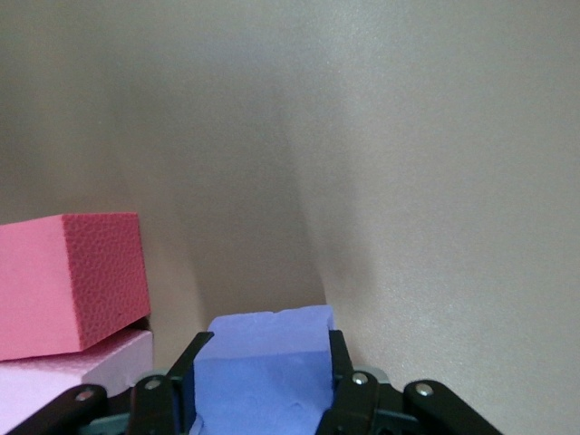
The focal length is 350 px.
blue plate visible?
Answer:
No.
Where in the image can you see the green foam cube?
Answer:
Not in view.
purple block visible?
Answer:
Yes.
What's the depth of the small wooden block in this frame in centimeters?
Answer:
No small wooden block in this image.
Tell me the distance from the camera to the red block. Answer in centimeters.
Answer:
14.7
